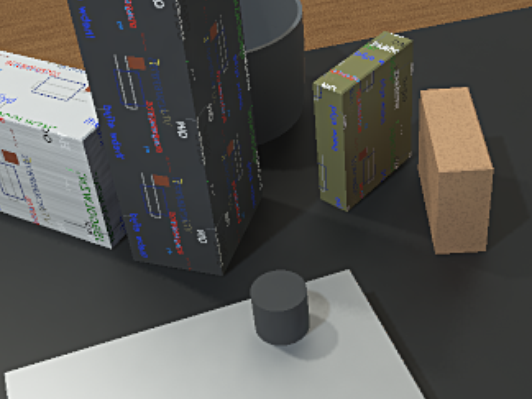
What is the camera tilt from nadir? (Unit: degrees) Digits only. 50
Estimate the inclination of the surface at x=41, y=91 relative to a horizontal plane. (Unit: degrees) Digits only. 0
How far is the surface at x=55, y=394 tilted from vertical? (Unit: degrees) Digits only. 90
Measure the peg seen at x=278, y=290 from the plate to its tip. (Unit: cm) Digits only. 2.0
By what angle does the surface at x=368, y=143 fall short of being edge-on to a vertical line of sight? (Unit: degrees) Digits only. 0
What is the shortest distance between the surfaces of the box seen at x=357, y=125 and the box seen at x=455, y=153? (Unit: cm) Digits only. 1.0
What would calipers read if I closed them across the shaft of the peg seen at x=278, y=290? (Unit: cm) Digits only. 2.3
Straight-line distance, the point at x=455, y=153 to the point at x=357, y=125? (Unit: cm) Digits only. 5.3
